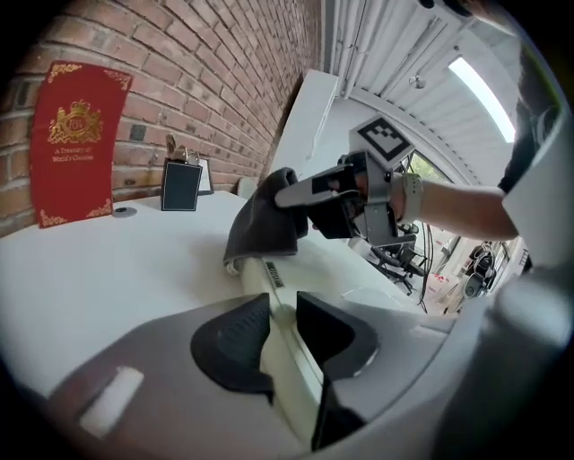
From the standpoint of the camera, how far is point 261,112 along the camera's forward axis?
26.43 inches

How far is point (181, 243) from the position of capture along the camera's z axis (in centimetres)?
20.5

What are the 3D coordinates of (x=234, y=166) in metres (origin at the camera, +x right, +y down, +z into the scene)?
(-0.279, -0.347, 0.703)

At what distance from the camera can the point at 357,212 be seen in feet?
0.549

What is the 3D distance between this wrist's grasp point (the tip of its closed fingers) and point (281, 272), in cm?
3.2

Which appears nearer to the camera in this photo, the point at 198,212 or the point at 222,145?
the point at 198,212

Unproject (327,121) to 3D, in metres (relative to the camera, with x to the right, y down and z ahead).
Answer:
(0.747, -1.807, 1.897)

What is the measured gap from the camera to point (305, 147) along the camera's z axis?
981mm

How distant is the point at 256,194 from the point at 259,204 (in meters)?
0.023

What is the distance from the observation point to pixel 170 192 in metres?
0.256

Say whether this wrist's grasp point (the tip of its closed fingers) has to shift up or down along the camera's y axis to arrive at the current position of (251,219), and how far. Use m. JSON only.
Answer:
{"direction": "up", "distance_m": 0.064}

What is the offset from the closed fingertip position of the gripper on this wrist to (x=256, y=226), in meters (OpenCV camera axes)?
(-0.042, -0.055, 0.057)

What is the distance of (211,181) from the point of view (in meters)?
0.508

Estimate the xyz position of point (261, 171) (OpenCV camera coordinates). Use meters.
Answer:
(-0.192, -0.485, 1.097)

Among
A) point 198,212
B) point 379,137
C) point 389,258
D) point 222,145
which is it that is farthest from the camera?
point 389,258

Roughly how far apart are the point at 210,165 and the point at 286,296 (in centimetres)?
61.9

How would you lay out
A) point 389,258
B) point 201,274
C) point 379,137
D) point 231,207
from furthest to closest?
point 389,258
point 231,207
point 201,274
point 379,137

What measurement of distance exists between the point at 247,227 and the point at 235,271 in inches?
2.61

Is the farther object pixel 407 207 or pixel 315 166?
pixel 315 166

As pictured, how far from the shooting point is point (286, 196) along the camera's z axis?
6.74 inches

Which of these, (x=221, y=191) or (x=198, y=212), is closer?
(x=198, y=212)

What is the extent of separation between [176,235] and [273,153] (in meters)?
1.170

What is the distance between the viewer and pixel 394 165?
0.367 ft

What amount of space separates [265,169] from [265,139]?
30.2 cm

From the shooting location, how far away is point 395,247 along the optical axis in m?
2.124

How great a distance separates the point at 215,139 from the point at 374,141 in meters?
0.594

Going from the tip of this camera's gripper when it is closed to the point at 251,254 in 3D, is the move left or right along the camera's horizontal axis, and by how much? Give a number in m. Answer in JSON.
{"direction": "left", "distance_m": 0.046}
